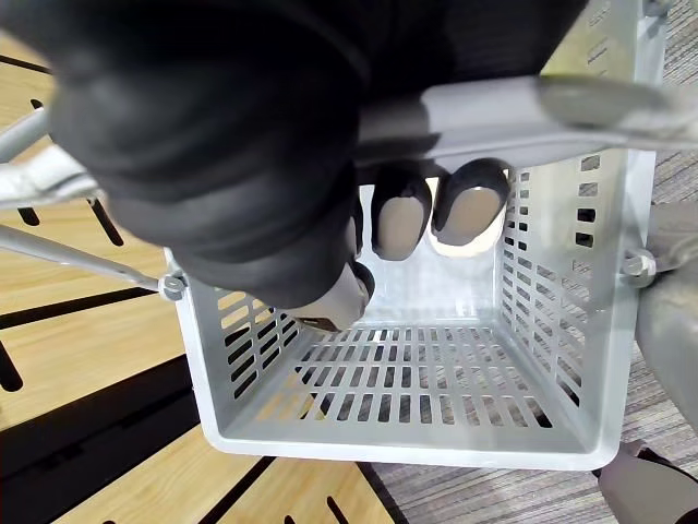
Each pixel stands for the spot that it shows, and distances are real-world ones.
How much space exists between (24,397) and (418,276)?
17.76 inches

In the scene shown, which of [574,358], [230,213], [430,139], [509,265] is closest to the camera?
[230,213]

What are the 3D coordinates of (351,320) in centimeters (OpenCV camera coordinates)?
(0.4, 1.5, 11.0)

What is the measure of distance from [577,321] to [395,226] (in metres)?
0.18

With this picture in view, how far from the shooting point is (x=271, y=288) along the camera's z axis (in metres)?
0.08

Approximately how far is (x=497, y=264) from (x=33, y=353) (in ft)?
1.76

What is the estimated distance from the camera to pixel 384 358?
1.052ft

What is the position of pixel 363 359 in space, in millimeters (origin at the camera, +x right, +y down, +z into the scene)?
(23, 85, 334)

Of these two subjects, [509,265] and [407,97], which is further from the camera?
[509,265]

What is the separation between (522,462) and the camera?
21.3cm

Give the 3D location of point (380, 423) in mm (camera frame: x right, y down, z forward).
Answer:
(32, 119, 268)

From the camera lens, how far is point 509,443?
0.22 metres

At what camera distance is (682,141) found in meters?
0.07

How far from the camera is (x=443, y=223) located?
9.5cm

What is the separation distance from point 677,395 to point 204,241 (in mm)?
200

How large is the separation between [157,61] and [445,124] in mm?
59

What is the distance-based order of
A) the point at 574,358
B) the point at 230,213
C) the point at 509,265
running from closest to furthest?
the point at 230,213 → the point at 574,358 → the point at 509,265

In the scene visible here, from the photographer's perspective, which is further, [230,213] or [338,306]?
[338,306]

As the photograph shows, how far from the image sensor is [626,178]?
15.5cm

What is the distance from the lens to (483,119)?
74 mm

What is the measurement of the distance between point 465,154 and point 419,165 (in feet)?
0.04

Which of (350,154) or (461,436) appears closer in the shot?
(350,154)

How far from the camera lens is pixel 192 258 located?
2.64 inches
